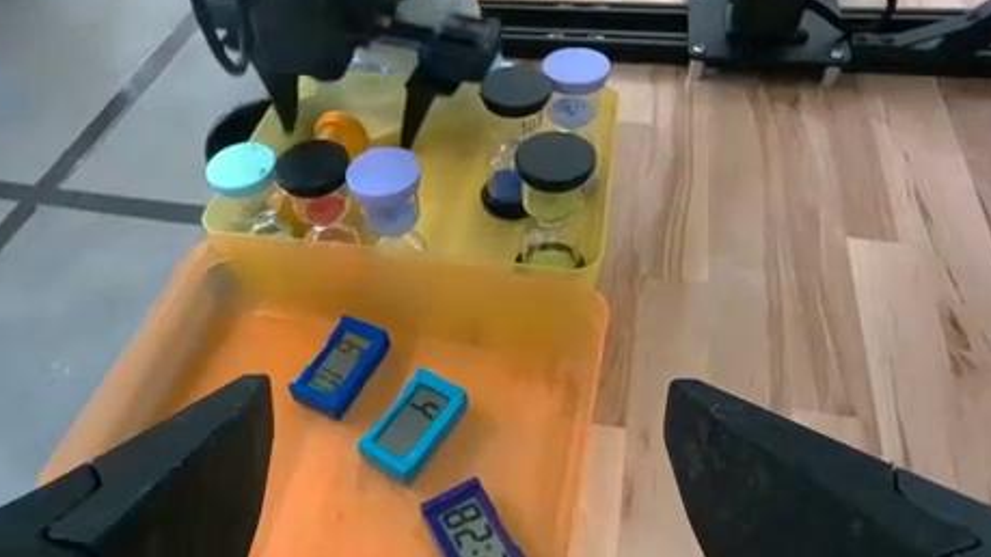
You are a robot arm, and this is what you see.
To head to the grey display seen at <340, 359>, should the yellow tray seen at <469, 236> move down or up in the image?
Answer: down
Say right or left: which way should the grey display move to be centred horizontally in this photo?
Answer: right
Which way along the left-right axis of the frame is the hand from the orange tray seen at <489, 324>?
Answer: left
